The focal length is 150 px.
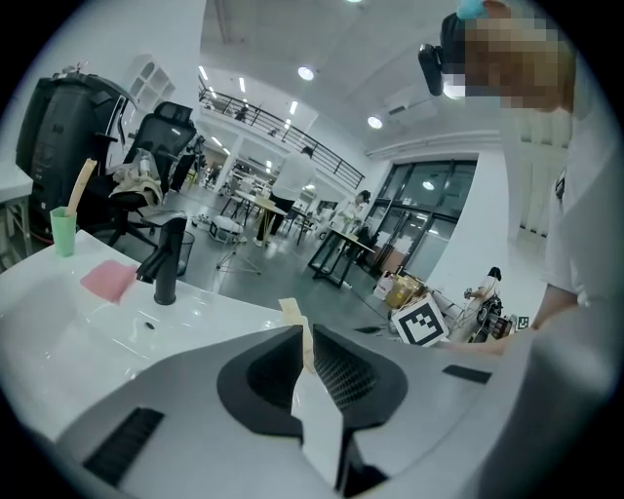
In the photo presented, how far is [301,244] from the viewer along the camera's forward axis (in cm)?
374.5

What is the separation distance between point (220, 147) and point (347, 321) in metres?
6.871

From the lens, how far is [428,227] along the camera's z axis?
3.330 metres

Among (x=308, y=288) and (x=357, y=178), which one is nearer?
(x=308, y=288)

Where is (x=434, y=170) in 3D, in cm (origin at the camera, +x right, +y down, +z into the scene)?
(383.3, -255.0, 346.9)

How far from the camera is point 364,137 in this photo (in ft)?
16.494

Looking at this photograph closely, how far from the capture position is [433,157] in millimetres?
3341

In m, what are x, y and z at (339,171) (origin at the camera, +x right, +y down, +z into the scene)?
(1.192, -3.414, 5.735)

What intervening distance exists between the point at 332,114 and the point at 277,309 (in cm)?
670.1

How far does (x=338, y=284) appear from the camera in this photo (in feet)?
7.276

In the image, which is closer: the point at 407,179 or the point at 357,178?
the point at 407,179

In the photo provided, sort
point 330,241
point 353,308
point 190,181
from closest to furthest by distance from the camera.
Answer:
point 353,308 < point 330,241 < point 190,181

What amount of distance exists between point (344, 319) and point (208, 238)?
1.823 meters

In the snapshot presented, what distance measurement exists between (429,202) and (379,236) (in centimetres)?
189.0

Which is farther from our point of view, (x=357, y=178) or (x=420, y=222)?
(x=357, y=178)

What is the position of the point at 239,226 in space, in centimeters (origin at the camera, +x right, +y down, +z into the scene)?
(-95.7, -33.0, 182.6)

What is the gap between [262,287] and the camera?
1.305 metres

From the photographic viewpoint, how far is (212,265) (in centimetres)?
116.8

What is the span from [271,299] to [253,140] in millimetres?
5701

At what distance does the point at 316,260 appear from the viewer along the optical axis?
260.9cm

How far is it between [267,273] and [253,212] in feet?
10.556

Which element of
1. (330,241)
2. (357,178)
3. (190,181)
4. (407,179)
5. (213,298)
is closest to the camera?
(213,298)

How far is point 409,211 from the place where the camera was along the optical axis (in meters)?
3.969
